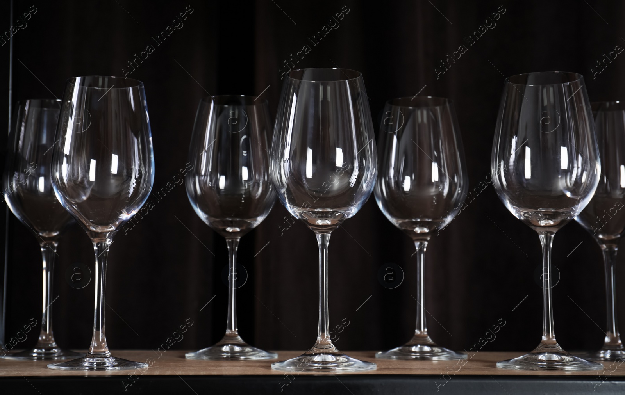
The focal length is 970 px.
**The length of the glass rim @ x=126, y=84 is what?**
Around 6 centimetres.

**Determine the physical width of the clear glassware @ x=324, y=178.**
Around 7 centimetres.

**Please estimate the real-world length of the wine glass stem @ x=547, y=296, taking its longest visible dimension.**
Around 9 centimetres.

